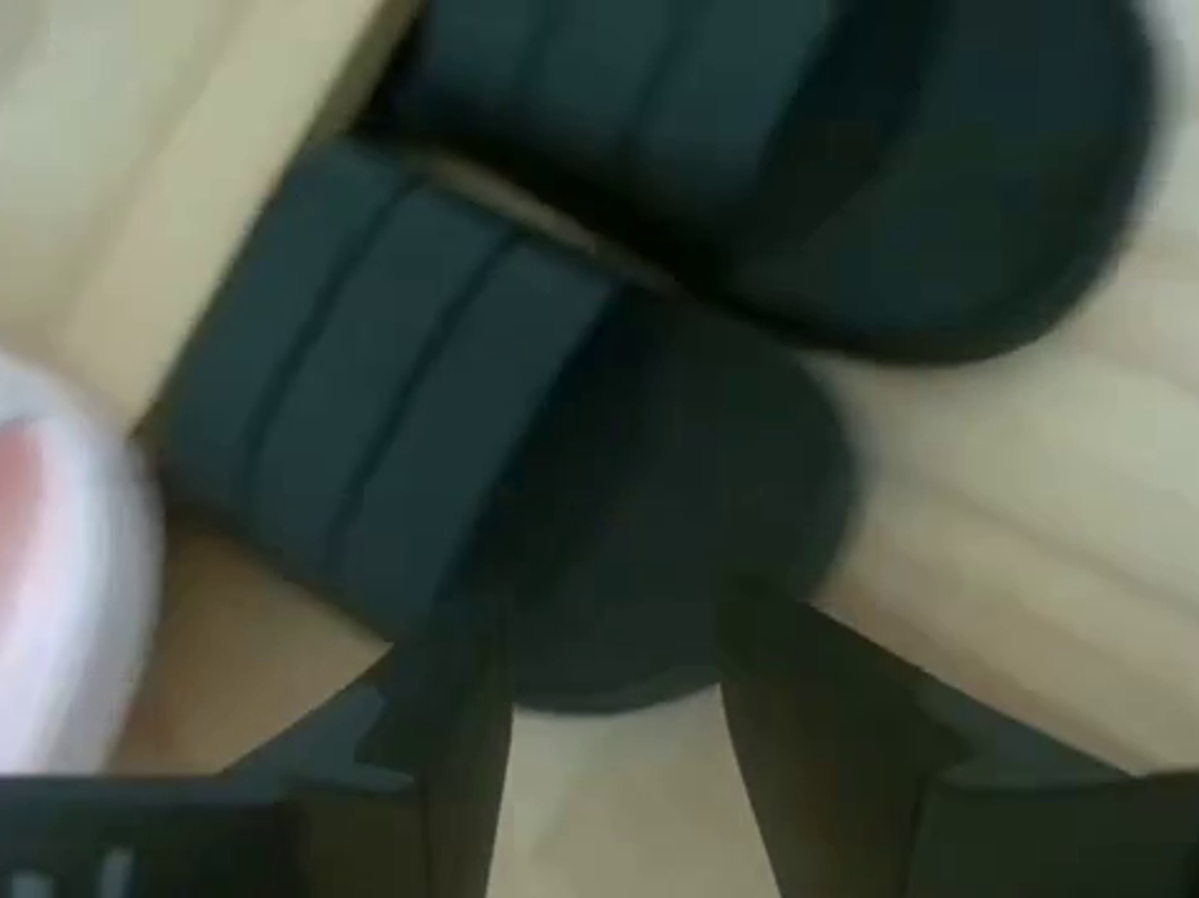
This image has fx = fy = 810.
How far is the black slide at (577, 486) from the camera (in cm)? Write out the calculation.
Real size ~ 13.7 cm
Opposite edges: (211, 313), (802, 593)
Size in pixels = sqrt((802 - 211)**2 + (593 - 313)**2) = 654 px
Depth = focal length * real size / size in pixels = 810 * 13.7 / 654 = 17.0 cm
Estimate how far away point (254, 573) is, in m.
0.23
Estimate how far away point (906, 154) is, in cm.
16.2
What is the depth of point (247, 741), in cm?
22.2
